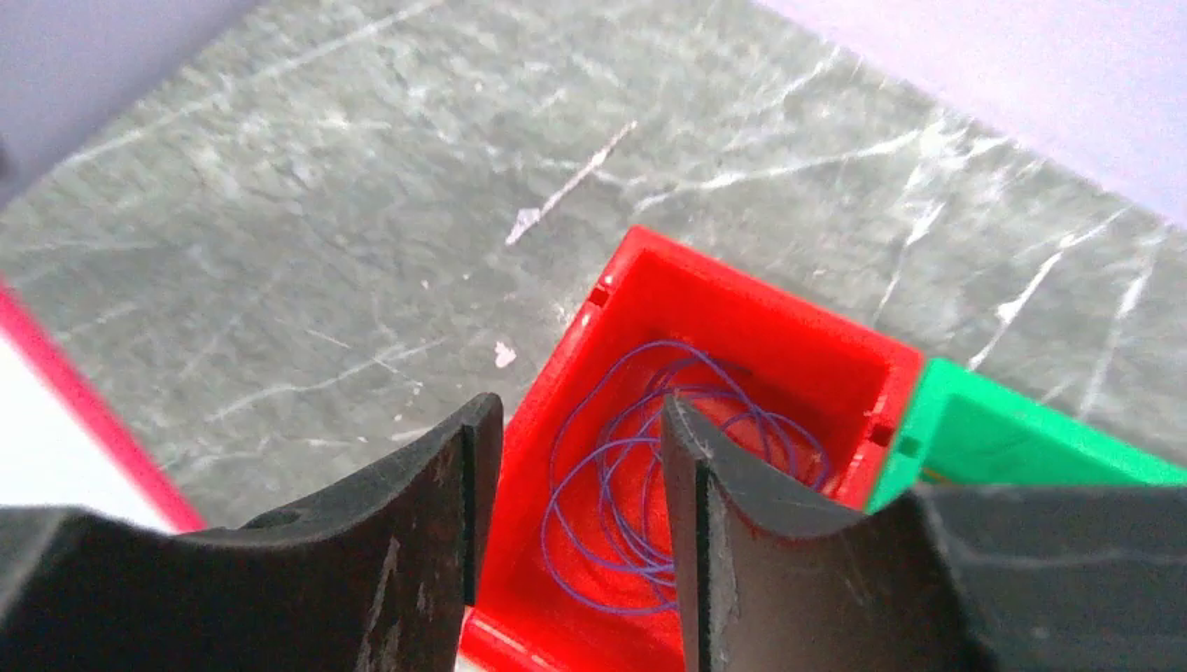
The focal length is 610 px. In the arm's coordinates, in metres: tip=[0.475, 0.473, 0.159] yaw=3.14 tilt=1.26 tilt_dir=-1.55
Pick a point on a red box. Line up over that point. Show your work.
Red box: at (834, 374)
Spot straight below the gripper: (623, 489)
Error right in the picture ~ 0.089 m
Error up in the picture ~ 0.036 m
Picture right, in the arm's axes = (cos(yaw), sin(yaw)) = (cos(3.14), sin(3.14)) = (-1.000, 0.002)
Picture up, in the arm's axes = (-sin(yaw), cos(yaw)) = (-0.002, -1.000)
Move = error right * picture right + error up * picture up = 0.089 * (-1.000, 0.002) + 0.036 * (-0.002, -1.000) = (-0.089, -0.036) m
Target = tip + move = (0.475, 0.473) + (-0.089, -0.036) = (0.386, 0.437) m
Length of the move = sqrt((-0.089)**2 + (-0.036)**2) = 0.096 m
Lined up already (within 0.02 m)? 0.096 >= 0.02, so no
